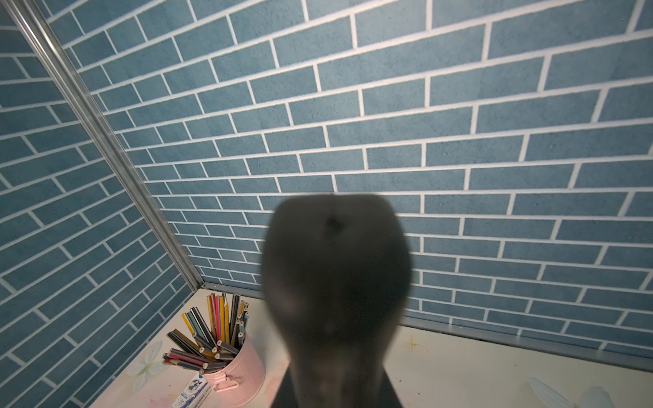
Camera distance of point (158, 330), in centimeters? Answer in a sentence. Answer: Point (158, 330) has a depth from the camera of 69.9 cm.
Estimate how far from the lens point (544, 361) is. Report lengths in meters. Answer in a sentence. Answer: The estimated depth of point (544, 361) from the camera is 0.415 m.
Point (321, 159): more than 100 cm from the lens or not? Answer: No
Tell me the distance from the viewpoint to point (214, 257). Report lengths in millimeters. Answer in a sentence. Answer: The z-distance from the camera to point (214, 257) is 706 mm.
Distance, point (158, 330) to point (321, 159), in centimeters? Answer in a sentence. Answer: Taking depth into account, point (158, 330) and point (321, 159) are 72.0 cm apart.
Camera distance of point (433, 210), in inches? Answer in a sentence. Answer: The depth of point (433, 210) is 15.7 in.
